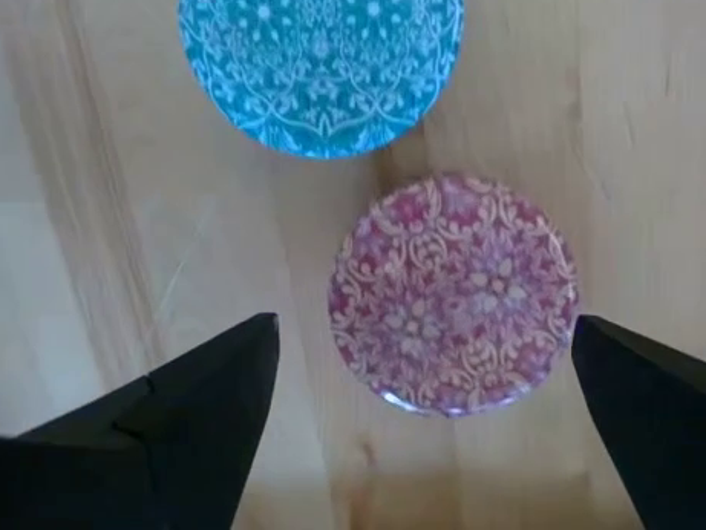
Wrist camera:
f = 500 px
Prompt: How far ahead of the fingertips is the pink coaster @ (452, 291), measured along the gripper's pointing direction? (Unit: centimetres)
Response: 0.9 centimetres

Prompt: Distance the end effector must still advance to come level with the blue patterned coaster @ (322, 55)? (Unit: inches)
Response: 0.6 inches

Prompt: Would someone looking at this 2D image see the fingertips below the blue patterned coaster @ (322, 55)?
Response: yes

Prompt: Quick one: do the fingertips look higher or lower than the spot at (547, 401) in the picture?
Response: higher

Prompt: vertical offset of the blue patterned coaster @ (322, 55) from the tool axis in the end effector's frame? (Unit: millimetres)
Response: 58 millimetres up

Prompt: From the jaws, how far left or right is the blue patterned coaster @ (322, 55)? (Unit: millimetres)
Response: 24 millimetres left

